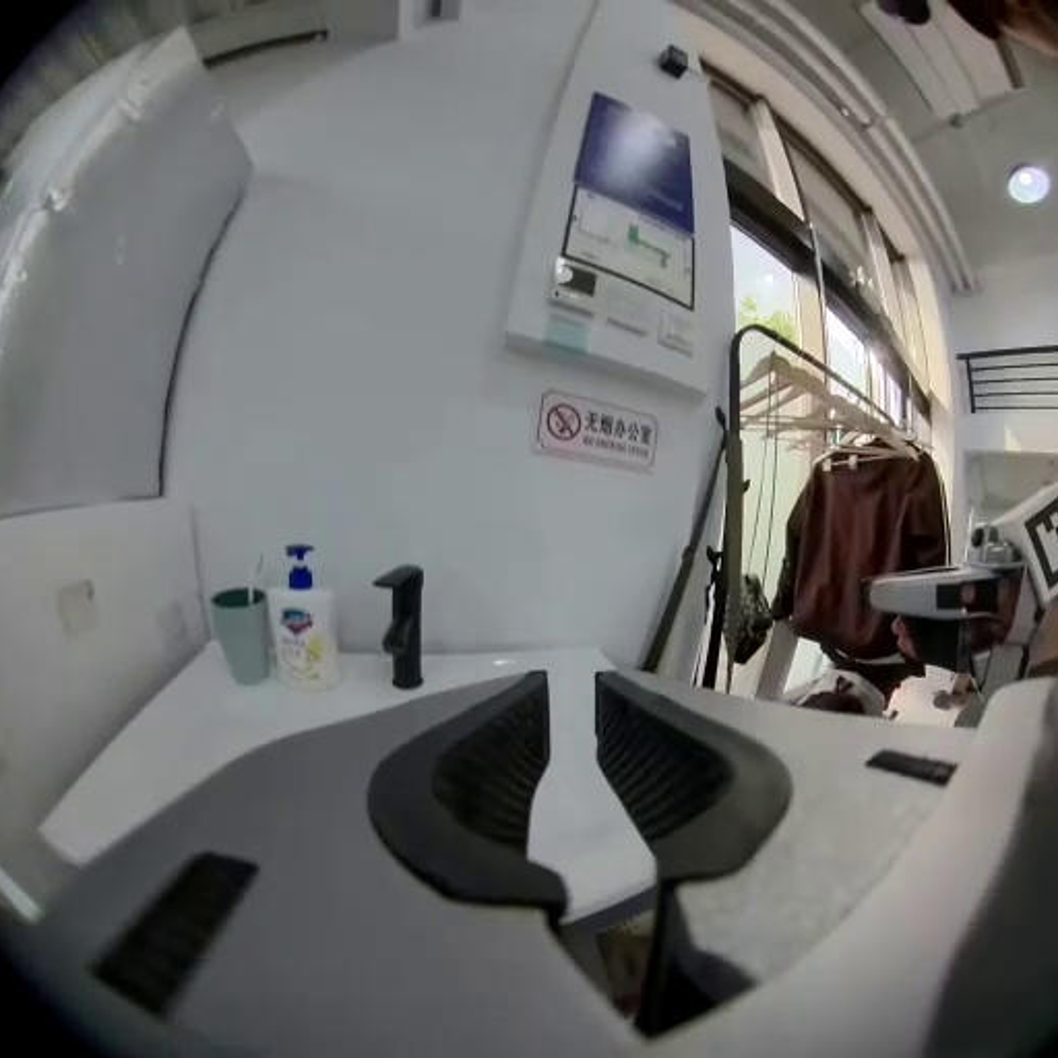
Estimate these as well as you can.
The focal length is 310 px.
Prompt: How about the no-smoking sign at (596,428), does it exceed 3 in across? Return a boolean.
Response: True

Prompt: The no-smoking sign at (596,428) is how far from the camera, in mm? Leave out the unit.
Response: 579

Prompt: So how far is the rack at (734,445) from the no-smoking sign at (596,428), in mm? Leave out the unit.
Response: 290

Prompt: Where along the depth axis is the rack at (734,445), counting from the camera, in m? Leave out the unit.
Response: 0.590

